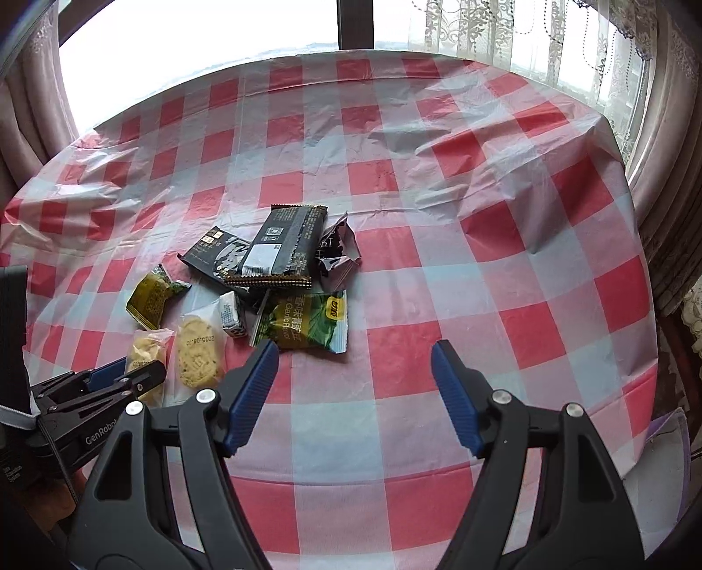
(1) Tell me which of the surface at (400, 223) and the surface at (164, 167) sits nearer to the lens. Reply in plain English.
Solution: Depth-wise, of the surface at (400, 223) and the surface at (164, 167), the nearer is the surface at (400, 223).
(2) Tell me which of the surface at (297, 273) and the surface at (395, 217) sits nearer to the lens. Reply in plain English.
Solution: Depth-wise, of the surface at (297, 273) and the surface at (395, 217), the nearer is the surface at (297, 273).
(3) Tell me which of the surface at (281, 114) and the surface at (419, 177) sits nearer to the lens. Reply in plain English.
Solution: Depth-wise, of the surface at (281, 114) and the surface at (419, 177), the nearer is the surface at (419, 177).
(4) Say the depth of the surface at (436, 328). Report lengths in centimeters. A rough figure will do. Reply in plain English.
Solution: The surface at (436, 328) lies at roughly 20cm from the camera.
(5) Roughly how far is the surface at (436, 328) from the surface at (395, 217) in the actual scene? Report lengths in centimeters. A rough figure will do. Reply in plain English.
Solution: The real-world distance between the surface at (436, 328) and the surface at (395, 217) is approximately 13cm.
